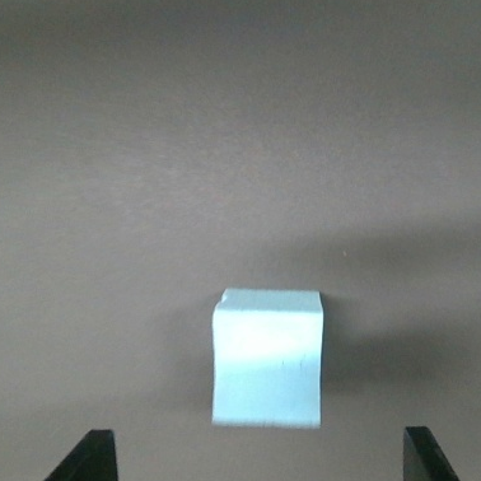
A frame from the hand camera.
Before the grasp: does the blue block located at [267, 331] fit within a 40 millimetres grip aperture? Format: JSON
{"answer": false}
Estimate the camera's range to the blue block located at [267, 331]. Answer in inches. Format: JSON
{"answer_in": 10}
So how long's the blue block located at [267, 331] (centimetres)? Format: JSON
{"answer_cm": 8}
